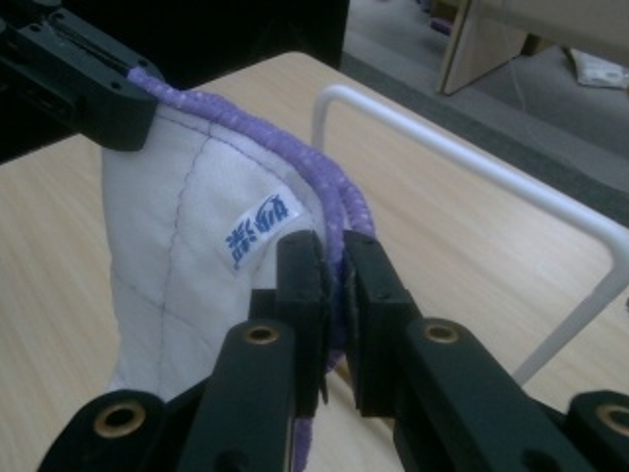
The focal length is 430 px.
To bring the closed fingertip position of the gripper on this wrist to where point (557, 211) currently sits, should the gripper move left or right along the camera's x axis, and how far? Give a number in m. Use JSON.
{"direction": "right", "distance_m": 0.087}

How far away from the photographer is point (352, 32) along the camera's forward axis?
6.980 feet

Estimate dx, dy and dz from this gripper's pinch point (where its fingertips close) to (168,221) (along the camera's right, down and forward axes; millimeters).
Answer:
(-46, -13, 16)

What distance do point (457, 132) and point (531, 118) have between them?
324mm

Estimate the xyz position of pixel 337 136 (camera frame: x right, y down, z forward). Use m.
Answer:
(0.026, -0.118, 0.510)

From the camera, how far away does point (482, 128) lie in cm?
162.8

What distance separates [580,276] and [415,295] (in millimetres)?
152

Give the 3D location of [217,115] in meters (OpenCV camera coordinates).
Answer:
(-0.027, -0.033, 0.114)

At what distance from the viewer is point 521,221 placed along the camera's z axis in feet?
1.423

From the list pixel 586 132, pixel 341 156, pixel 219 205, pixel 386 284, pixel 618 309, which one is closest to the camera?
pixel 386 284

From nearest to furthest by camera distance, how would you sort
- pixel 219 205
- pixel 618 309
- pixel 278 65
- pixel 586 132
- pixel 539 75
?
pixel 219 205 → pixel 618 309 → pixel 278 65 → pixel 586 132 → pixel 539 75

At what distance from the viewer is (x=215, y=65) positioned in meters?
1.372

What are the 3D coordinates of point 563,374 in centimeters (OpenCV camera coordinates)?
(18.4, 10.3, 32.9)

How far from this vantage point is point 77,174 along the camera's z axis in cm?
43.9

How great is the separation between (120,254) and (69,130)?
1.340 metres

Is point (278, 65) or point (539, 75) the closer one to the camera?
point (278, 65)

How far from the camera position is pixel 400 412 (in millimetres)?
75

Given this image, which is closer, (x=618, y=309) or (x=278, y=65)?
(x=618, y=309)

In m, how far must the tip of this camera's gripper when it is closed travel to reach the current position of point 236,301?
0.025

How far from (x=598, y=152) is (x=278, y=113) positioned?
148.3cm

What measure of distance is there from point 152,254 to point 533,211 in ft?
1.354

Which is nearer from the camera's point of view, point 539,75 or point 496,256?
point 496,256

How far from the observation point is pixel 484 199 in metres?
0.452

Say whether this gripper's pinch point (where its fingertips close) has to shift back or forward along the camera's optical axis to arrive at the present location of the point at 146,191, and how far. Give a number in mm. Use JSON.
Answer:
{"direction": "forward", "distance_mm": 28}

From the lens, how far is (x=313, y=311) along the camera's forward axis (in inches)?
2.99

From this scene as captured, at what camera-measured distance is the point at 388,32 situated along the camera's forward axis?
7.017ft
